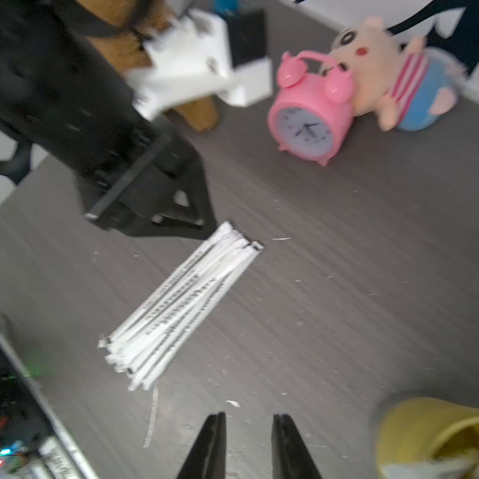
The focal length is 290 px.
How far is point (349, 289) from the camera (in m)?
0.38
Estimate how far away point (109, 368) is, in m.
0.41
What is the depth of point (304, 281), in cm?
39.3
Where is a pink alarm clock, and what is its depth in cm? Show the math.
Position in the image: (311, 112)
Edge pixels: (275, 99), (352, 115)
Apparent size = sqrt((352 - 275)**2 + (115 - 99)**2) = 79 px
True size ~ 9.6 cm
Depth = focal length * true size / apparent size = 290 * 9.6 / 79 = 35.2 cm
